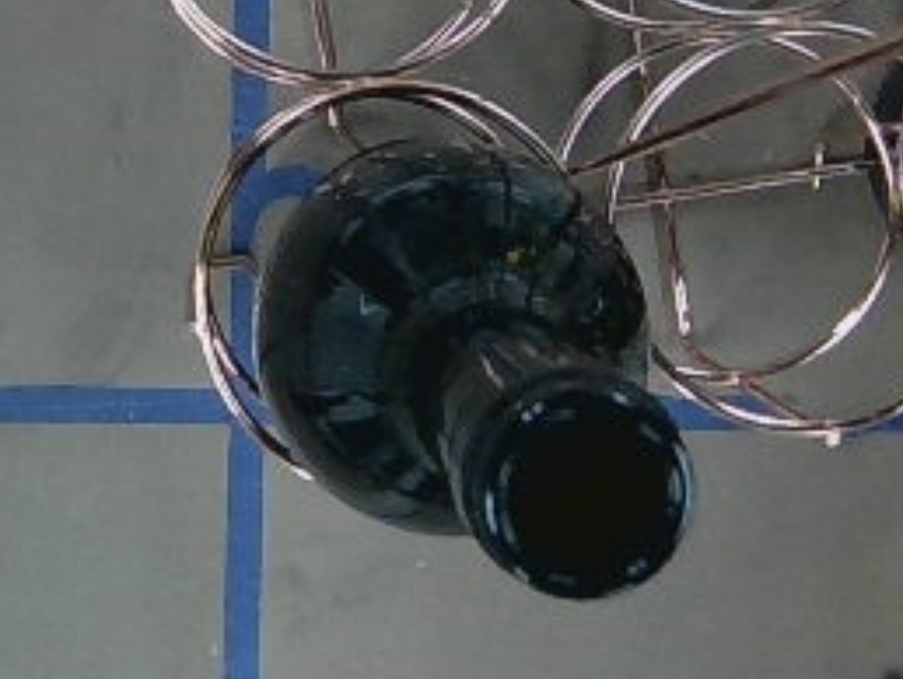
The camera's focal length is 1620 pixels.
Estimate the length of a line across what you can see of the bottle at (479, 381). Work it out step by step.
Physical size ≈ 6.7 cm
Opposite edges: (415, 526), (568, 184)
Apparent size = √((568 - 415)² + (526 - 184)²) = 375 px
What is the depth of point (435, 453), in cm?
25.0
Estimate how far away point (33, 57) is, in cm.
44.7
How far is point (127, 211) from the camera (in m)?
0.448
